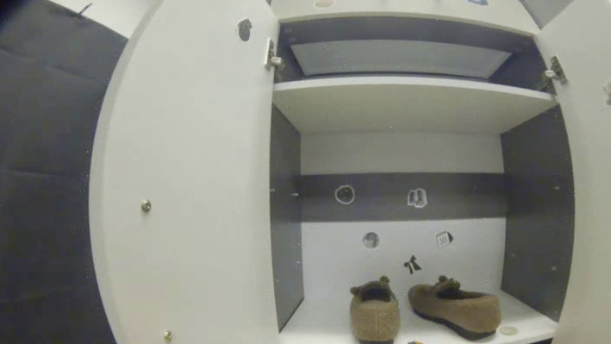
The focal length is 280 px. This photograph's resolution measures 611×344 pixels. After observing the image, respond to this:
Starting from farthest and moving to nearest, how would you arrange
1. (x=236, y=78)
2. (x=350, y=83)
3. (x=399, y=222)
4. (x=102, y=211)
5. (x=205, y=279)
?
(x=399, y=222) → (x=350, y=83) → (x=236, y=78) → (x=205, y=279) → (x=102, y=211)

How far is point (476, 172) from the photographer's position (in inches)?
22.57

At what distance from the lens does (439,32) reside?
43.9 centimetres

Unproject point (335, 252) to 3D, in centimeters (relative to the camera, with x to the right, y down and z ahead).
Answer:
(6.9, 21.2, 61.4)

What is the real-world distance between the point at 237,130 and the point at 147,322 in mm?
226

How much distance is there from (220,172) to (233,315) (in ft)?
0.542

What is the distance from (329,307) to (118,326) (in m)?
0.518

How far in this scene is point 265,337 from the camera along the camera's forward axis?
303 mm

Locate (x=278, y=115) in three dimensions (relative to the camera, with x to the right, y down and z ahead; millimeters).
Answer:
(-50, -117, 494)

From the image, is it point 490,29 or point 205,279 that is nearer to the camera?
point 205,279

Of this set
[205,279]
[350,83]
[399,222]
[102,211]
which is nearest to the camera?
[102,211]

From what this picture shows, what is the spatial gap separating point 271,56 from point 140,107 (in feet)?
0.938

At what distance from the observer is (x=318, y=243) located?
0.625 meters

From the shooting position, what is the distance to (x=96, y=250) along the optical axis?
0.358 feet

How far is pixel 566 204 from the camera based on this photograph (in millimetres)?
307

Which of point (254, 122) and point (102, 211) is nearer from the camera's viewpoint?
point (102, 211)

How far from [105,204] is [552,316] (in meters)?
0.627

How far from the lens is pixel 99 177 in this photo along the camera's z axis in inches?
4.65

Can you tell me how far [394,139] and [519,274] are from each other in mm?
469

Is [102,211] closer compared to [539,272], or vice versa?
[102,211]

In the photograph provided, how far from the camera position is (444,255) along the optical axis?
560mm

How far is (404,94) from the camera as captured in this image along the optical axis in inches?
16.82

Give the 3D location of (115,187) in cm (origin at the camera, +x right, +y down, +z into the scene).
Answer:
(-10.8, 0.5, 13.0)
